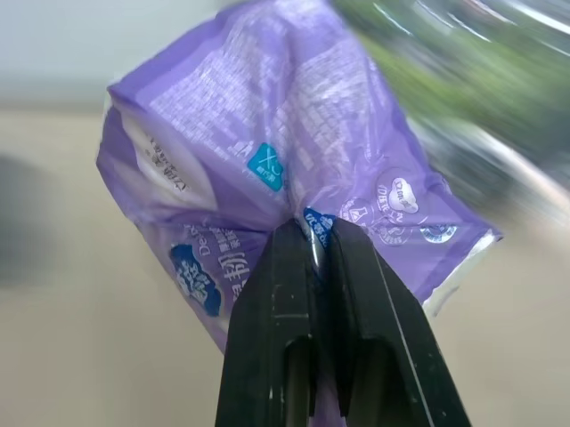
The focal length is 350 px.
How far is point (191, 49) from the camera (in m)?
0.12
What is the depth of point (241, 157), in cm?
10.1
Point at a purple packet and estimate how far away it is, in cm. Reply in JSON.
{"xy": [264, 120], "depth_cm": 10.7}
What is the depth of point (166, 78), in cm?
10.8
